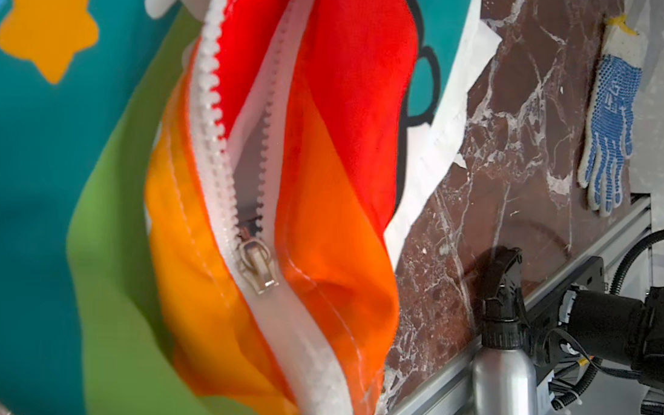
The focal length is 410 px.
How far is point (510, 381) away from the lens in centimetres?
34.3

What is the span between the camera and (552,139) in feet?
1.503

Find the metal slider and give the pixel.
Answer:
[259,268]

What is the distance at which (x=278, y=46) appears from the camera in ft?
0.474

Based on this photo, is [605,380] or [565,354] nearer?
[565,354]

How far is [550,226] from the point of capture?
46.4cm

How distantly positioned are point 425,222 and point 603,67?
351 millimetres

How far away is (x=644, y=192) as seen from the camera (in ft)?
2.238

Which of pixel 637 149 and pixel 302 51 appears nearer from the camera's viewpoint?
pixel 302 51

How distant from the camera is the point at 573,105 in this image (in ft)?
1.610

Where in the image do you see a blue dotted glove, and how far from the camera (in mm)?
[610, 119], 547 mm

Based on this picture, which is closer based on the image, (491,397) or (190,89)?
(190,89)

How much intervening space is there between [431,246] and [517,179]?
140 millimetres

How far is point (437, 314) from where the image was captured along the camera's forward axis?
33.7cm

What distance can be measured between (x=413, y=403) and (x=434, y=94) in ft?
0.794

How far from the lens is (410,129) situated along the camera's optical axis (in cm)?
15.2

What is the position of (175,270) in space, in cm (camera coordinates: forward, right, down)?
(10.3, -4.2, 1.6)

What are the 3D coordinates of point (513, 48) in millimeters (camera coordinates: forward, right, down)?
(400, 165, -137)

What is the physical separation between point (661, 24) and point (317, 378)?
2.436 ft
